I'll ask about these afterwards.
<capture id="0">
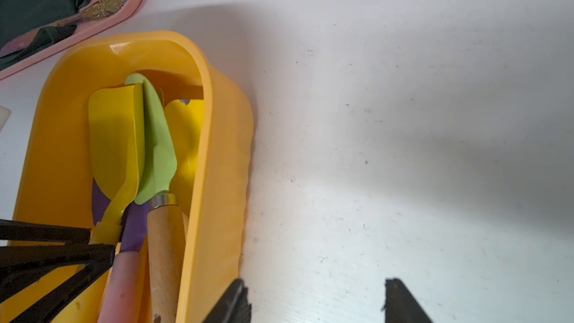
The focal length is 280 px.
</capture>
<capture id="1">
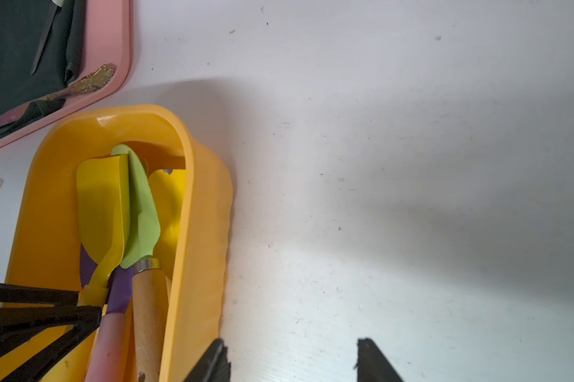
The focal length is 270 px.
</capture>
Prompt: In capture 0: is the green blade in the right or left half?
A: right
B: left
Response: B

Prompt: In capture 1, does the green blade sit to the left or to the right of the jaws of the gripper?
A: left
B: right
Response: A

